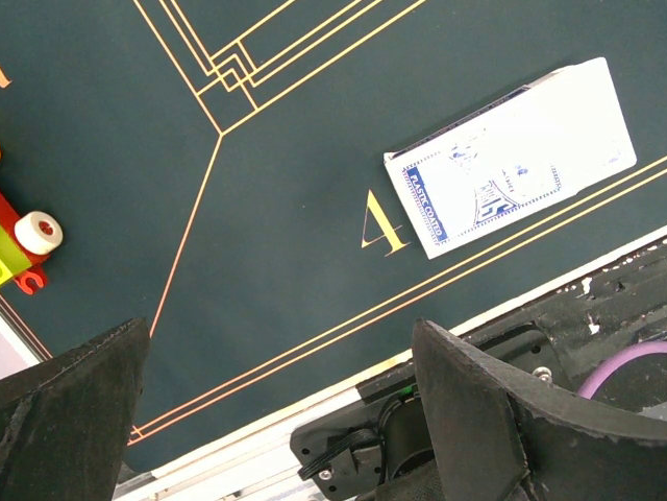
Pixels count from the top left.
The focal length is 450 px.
The point at [125, 437] — depth?
Estimated at 12.3 cm.
Who's closer to the camera, the point at [574, 172] or the point at [464, 466]?
The point at [464, 466] is closer.
How far is it from the point at [125, 437] over to the point at [306, 372]?
I get 21.1 cm.
What's the depth to the point at [306, 372]?
Maybe 32.8 cm.
In this picture, how far from the camera is the point at [493, 316]?
About 31.1 cm.
